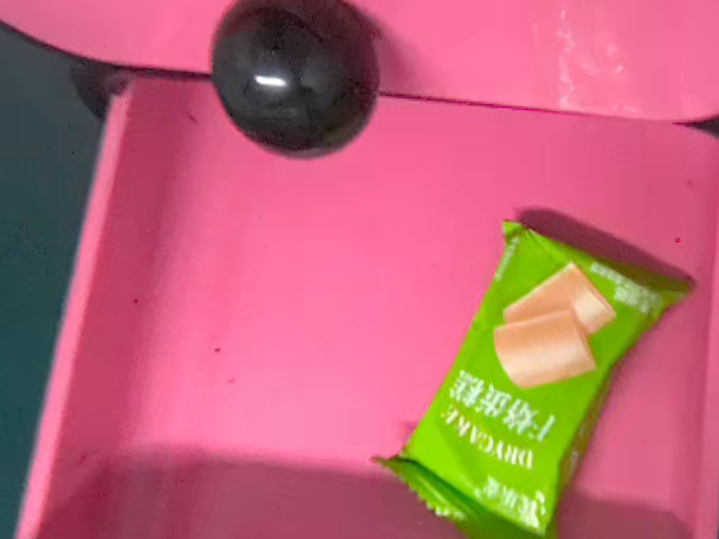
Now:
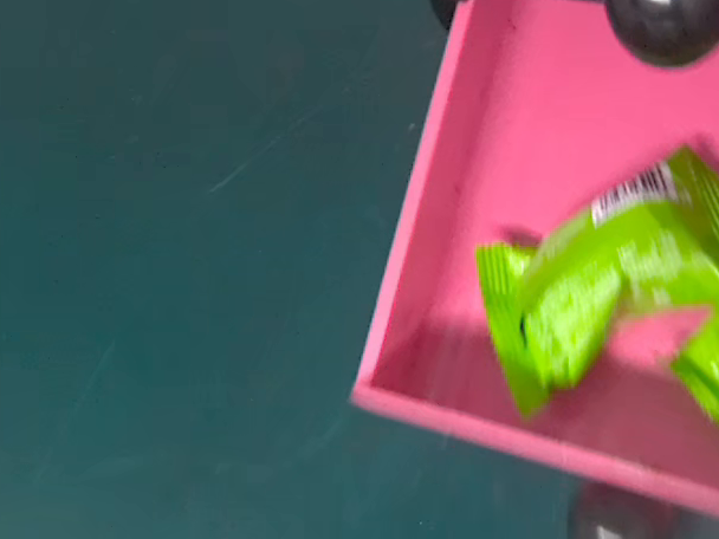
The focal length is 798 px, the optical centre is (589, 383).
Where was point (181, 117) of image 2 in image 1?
out of view
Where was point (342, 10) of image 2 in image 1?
out of view
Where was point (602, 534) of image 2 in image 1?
out of view
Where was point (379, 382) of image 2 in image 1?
out of view
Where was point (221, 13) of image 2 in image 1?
out of view
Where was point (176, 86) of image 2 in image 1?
out of view
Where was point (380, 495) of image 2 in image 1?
out of view
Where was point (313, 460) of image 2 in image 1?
out of view
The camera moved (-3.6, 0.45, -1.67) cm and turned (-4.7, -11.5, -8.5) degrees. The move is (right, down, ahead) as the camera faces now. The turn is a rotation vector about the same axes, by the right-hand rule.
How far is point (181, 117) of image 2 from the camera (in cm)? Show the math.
Match in image 1: out of view, so can't triangulate
Depth ≈ 34.2 cm
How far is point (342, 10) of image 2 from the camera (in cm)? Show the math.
Match in image 1: out of view, so can't triangulate
Depth ≈ 33.2 cm
